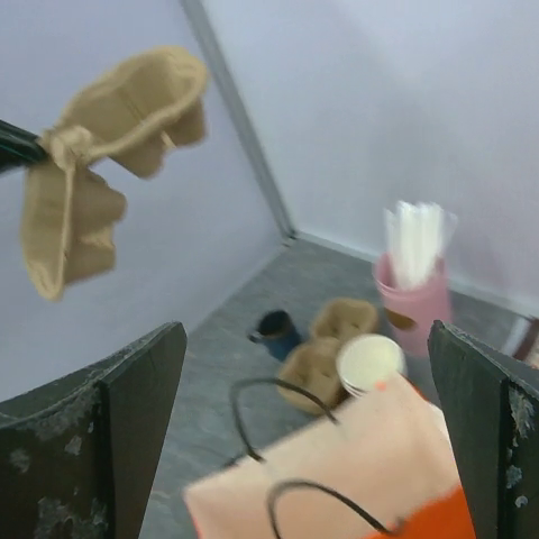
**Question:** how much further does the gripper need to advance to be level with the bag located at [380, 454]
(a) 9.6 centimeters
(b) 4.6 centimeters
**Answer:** b

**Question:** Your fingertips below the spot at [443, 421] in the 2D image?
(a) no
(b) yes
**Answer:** a

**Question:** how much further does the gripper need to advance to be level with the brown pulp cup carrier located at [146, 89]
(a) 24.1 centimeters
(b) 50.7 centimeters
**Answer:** a

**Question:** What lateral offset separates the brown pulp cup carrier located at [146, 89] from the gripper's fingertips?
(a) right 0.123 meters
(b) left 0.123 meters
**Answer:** b

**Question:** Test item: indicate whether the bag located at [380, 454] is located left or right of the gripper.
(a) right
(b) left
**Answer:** a

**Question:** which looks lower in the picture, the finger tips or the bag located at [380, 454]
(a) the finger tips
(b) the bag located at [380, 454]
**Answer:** b

